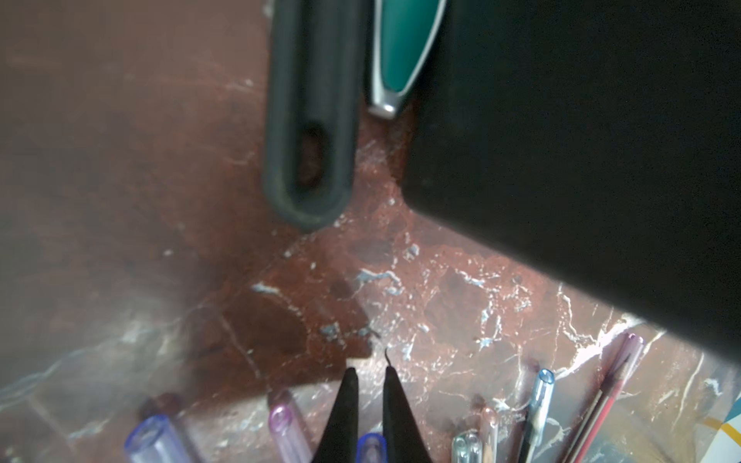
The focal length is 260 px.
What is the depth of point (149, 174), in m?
0.062
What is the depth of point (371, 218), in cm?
8.8
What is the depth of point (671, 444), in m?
0.330
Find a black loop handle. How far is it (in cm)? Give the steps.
Position in the image: (320, 29)
Edge pixels: (267, 109), (357, 117)
Apparent span = √((357 − 267)² + (117 − 109)²) = 90 px
Physical span ≈ 2.0 cm
Depth = focal length × physical span ÷ apparent span = 260 × 2.0 ÷ 90 = 5.8 cm
